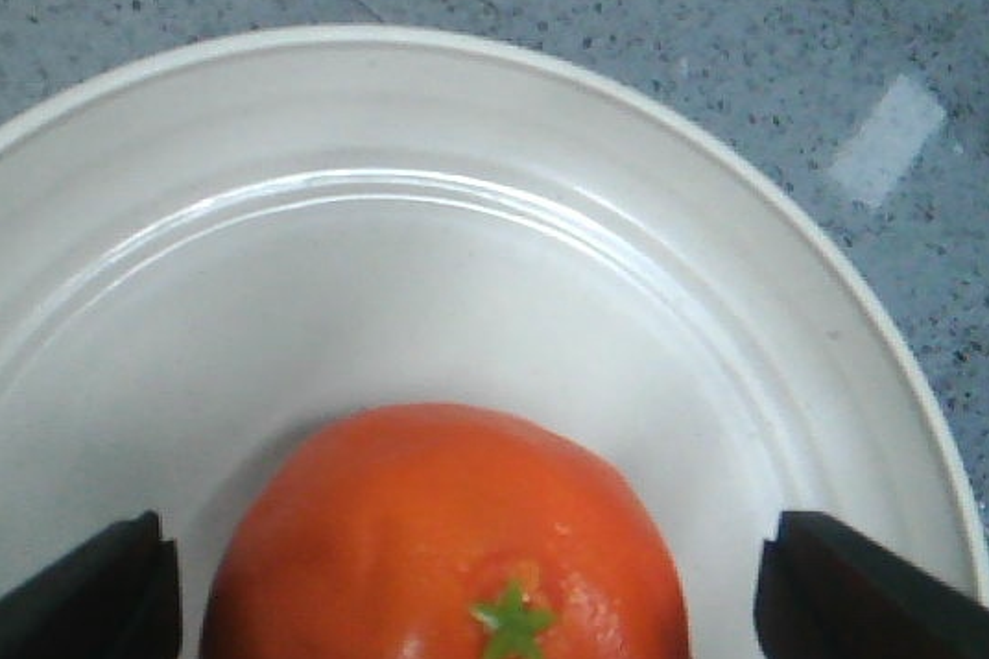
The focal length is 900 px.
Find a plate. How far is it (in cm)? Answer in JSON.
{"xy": [250, 239], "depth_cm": 17.2}
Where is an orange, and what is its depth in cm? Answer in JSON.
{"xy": [445, 652], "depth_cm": 10.3}
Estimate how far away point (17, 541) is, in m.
0.15
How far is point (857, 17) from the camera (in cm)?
22.4
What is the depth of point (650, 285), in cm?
18.3
